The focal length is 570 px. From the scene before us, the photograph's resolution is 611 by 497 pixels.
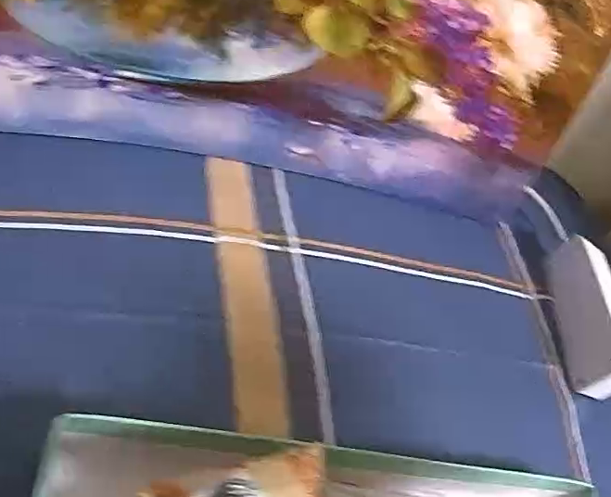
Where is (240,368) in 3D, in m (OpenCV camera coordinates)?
(-0.030, 0.056, 0.260)

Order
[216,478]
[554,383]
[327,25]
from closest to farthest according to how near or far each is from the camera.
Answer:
[216,478], [327,25], [554,383]

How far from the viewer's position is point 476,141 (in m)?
0.382

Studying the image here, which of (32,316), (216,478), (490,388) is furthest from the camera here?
(490,388)

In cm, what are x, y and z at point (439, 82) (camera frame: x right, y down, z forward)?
(8.7, -10.7, 34.5)

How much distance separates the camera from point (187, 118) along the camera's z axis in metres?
0.321

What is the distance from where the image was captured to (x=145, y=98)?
304 millimetres

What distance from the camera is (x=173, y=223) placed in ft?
0.976

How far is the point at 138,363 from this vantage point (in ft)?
0.782

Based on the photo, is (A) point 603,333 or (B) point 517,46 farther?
(A) point 603,333

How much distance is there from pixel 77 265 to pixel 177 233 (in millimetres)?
58

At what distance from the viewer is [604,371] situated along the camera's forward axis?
14.00 inches

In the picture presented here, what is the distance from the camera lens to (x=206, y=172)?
1.089 ft

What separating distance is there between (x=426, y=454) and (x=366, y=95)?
20.8 cm

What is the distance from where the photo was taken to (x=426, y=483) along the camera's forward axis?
0.254 metres

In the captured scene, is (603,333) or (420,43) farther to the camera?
(603,333)

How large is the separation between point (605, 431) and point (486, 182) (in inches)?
7.88

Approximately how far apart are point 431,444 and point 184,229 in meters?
0.173

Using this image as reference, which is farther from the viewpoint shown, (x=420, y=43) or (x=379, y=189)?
(x=379, y=189)

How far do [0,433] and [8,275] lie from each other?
7.7cm

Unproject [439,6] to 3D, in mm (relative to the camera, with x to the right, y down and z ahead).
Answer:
(83, -145, 309)

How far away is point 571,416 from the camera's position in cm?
35.7

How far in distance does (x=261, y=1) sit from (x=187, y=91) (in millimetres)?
67
